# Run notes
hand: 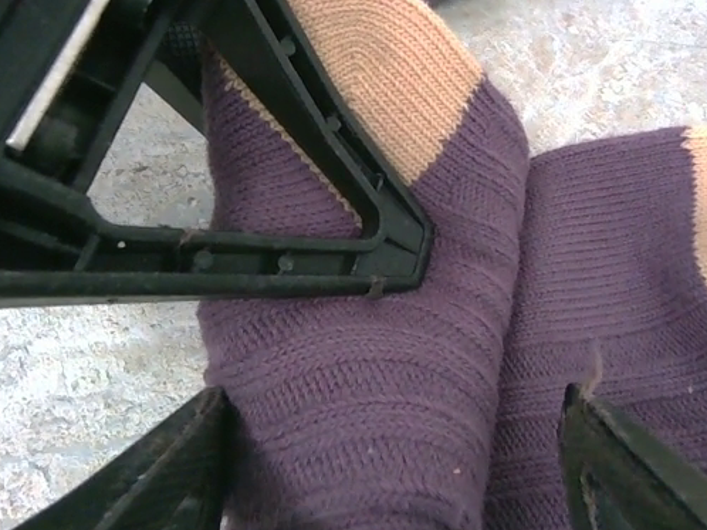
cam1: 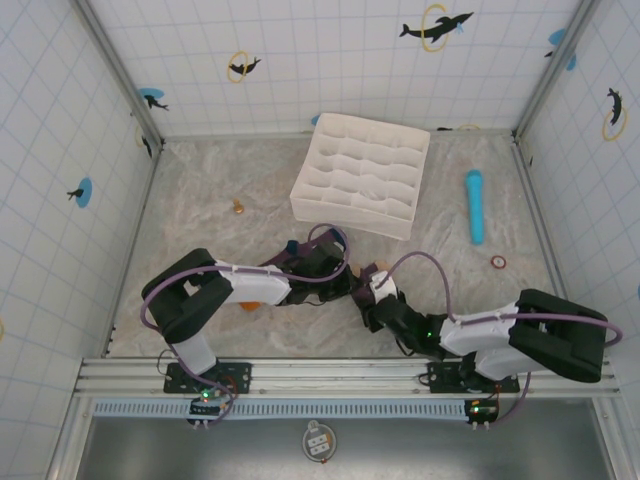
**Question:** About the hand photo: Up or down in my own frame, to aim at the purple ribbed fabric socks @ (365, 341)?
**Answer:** up

